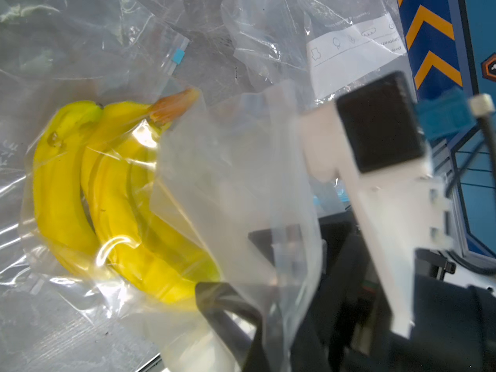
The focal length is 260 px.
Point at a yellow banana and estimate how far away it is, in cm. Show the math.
Location: (64, 225)
Endpoints: (65, 267), (68, 104)
Apparent size = sqrt((68 - 65)**2 + (267 - 104)**2) = 163 px
Real size ~ 13.0 cm
Distance = focal length * real size / apparent size = 260 * 13.0 / 163 = 20.7 cm
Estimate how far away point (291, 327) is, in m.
0.074
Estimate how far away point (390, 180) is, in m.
0.097
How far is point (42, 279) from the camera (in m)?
0.239
